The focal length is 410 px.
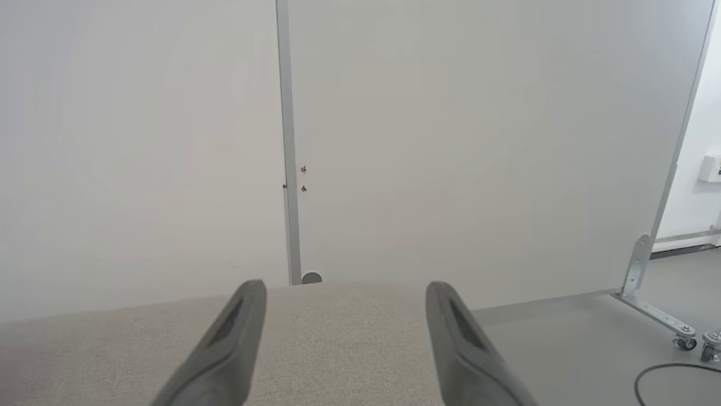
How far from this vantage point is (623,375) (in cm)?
96.4

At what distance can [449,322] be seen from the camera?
0.294 ft

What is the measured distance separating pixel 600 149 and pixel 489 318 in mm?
511

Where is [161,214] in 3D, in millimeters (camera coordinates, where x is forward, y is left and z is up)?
(667, 334, -19)

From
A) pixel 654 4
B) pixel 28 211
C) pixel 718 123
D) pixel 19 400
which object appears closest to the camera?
pixel 19 400

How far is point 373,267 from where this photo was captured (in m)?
0.901

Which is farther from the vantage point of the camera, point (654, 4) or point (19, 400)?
point (654, 4)

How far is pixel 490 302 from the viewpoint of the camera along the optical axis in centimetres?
105.0

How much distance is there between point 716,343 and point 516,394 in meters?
1.295

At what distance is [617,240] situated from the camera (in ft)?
3.648

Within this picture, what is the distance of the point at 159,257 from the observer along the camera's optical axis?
68.4 cm

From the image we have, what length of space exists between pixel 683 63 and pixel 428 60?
0.651 m

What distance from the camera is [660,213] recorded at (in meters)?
1.129

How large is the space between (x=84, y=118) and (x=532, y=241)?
0.966 metres

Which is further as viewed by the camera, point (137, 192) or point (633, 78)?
point (633, 78)

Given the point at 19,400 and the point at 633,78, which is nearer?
the point at 19,400

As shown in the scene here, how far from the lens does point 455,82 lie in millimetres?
820

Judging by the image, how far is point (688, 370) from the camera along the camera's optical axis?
0.979 metres

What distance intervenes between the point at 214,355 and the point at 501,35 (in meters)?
0.871

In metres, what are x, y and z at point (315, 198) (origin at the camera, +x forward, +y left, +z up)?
(0.810, 0.090, 0.008)

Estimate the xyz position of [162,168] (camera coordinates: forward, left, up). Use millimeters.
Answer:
(651, 323, 56)

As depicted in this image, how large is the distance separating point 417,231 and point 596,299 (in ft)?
2.567

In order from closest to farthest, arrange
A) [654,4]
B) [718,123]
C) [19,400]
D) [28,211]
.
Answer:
1. [19,400]
2. [28,211]
3. [654,4]
4. [718,123]
